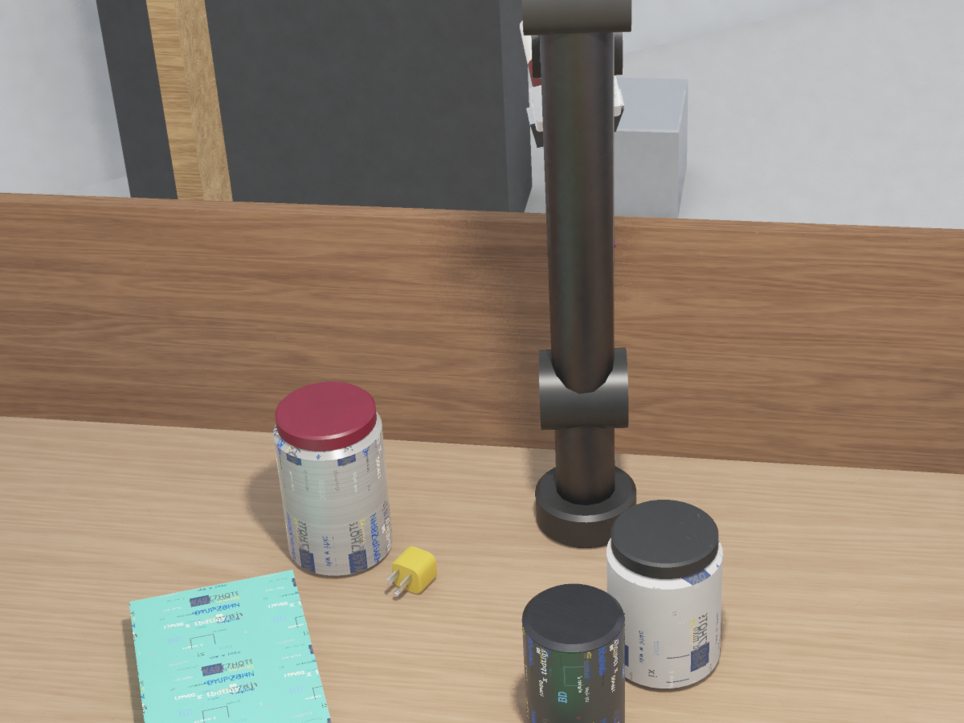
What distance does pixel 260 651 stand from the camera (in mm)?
1392

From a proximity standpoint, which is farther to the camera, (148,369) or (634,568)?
(148,369)

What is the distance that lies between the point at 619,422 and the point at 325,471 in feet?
0.797

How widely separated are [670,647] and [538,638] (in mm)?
126

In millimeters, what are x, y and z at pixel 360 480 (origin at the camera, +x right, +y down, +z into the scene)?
(-99, 97, 1458)

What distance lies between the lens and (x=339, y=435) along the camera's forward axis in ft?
4.696

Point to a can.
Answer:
(573, 656)

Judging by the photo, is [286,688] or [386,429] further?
[386,429]

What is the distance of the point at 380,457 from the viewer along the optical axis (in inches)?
57.97

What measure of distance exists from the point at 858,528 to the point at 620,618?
0.333m

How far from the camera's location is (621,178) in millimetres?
3685

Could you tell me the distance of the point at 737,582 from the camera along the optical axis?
147.8 centimetres

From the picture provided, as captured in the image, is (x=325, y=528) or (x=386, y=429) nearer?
(x=325, y=528)

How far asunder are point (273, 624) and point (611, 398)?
32.6 centimetres

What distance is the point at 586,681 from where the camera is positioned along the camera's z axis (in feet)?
4.195

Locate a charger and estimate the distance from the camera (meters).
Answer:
(413,570), 1.470 meters

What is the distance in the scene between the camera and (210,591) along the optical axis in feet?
4.776

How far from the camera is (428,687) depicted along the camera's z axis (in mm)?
1392

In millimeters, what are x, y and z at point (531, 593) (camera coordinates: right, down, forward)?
(41, 192, 1480)
